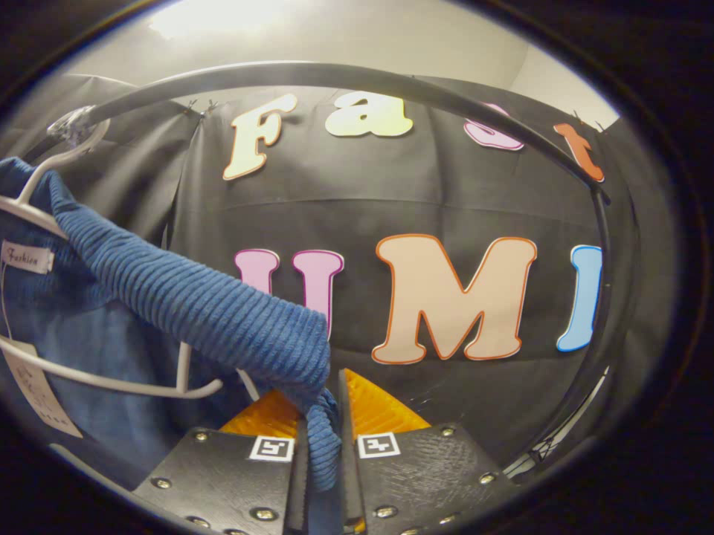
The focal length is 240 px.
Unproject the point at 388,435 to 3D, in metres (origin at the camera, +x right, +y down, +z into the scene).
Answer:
(0.014, 0.066, 0.063)

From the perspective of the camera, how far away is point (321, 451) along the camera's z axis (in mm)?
61

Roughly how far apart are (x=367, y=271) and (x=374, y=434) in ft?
1.392

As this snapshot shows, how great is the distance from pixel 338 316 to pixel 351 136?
0.516 meters

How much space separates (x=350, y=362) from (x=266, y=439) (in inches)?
18.52

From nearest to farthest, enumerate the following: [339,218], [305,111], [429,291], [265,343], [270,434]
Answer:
1. [270,434]
2. [265,343]
3. [429,291]
4. [339,218]
5. [305,111]

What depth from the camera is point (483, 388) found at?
0.428 meters

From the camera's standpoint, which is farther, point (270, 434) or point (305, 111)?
point (305, 111)

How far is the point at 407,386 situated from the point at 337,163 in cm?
61.5

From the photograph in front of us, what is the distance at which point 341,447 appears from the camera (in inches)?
2.60

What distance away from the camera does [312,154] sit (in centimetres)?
54.7

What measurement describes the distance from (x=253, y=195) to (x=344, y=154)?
27.3 centimetres

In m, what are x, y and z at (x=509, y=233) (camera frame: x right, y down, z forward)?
(0.335, -0.084, 0.433)

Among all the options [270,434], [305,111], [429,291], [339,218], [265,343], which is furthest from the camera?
[305,111]

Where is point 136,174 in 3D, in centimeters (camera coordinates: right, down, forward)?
(-70.2, -36.7, 45.8)

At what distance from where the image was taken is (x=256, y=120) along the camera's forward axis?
1.977 feet

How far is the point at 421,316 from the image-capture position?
0.457 metres

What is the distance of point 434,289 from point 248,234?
18.61 inches

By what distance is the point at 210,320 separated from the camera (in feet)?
0.262

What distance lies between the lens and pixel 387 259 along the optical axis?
0.461 m

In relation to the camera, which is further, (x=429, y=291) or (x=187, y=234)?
(x=187, y=234)

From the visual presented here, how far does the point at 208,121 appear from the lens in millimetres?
686

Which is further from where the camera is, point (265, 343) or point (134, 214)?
point (134, 214)
